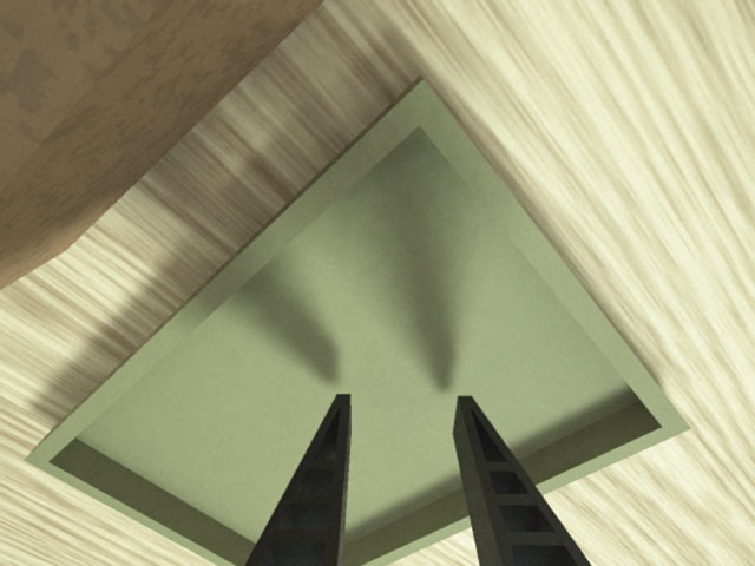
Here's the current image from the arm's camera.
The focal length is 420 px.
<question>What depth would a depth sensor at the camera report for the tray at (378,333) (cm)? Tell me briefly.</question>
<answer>12.6 cm.</answer>
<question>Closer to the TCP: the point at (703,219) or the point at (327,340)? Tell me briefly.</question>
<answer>Should be the point at (327,340).</answer>
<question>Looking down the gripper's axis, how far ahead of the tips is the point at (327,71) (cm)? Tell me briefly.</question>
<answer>1.2 cm from the fingertips.</answer>
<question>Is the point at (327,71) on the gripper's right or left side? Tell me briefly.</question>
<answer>Easy: left.</answer>
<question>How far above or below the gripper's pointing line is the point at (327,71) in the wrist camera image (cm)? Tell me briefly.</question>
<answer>That's 9.3 cm up, gripper frame.</answer>
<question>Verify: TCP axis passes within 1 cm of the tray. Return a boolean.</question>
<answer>false</answer>
